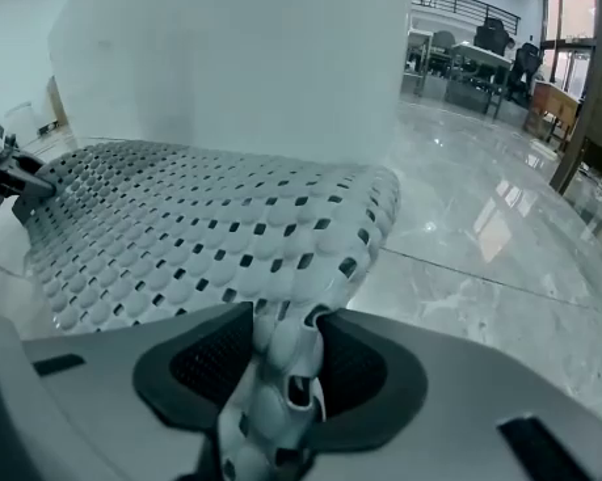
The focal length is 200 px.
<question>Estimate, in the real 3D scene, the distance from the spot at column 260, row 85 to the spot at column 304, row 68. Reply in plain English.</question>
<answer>The real-world distance between the spot at column 260, row 85 and the spot at column 304, row 68 is approximately 77 millimetres.</answer>
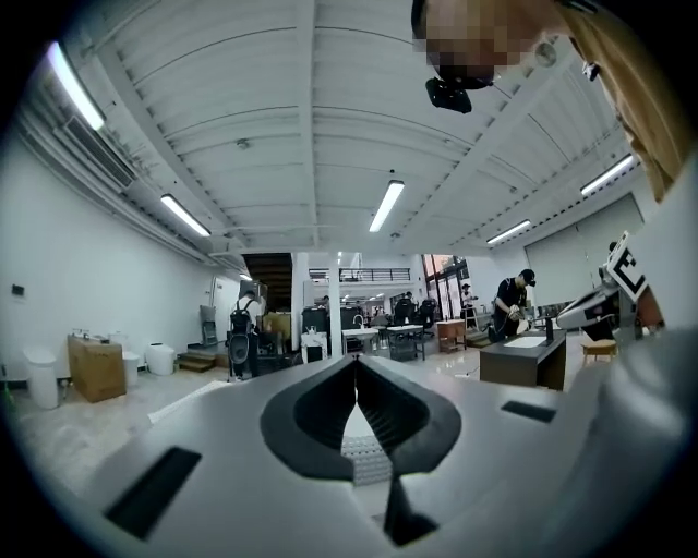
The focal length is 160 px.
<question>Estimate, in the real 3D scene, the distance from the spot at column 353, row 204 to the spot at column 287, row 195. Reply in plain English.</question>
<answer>The real-world distance between the spot at column 353, row 204 and the spot at column 287, row 195 is approximately 1025 millimetres.</answer>
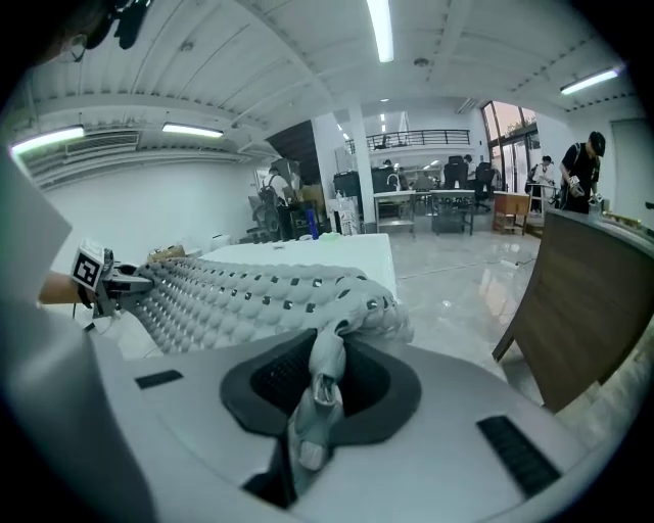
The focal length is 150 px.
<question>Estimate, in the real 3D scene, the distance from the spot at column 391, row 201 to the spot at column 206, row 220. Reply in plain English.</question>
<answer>The real-world distance between the spot at column 391, row 201 and the spot at column 206, row 220 is approximately 4156 millimetres.</answer>
